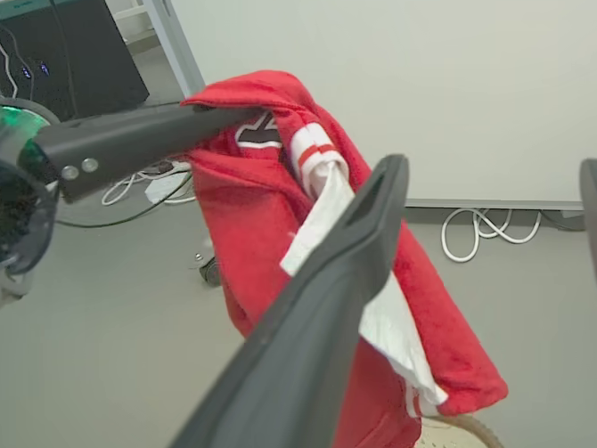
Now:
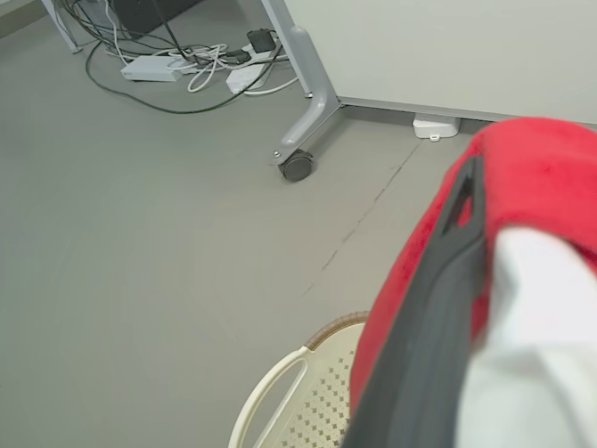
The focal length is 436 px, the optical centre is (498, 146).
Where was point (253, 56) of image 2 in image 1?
[175, 165]
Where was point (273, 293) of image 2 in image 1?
[190, 401]
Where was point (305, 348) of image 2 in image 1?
hidden
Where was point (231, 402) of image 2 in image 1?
out of view
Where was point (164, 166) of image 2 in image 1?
[70, 281]
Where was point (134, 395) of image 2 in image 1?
out of view
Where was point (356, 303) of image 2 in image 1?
hidden
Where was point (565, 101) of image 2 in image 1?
[483, 181]
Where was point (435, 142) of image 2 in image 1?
hidden
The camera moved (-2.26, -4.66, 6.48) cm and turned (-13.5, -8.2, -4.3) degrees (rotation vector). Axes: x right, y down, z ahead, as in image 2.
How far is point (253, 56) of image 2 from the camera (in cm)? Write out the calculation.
Same point in image 1: (175, 165)
Lens distortion: too large to triangulate
Estimated depth ≈ 123.9 cm
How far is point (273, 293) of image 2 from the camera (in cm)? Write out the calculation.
Same point in image 1: (190, 401)
Lens distortion: too large to triangulate
Estimated depth ≈ 66.5 cm
